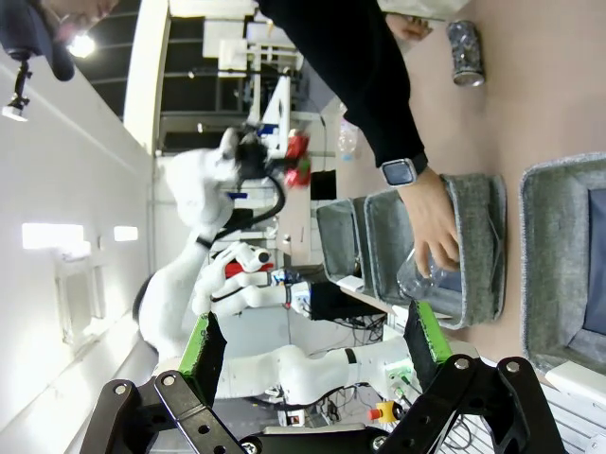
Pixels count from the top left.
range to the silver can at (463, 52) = 44 centimeters
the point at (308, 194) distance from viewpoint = 198 centimeters
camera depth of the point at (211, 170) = 75 centimeters
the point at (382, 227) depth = 70 centimeters
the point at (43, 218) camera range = 190 centimeters
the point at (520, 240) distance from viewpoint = 42 centimeters
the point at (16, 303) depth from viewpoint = 148 centimeters
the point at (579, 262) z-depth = 30 centimeters
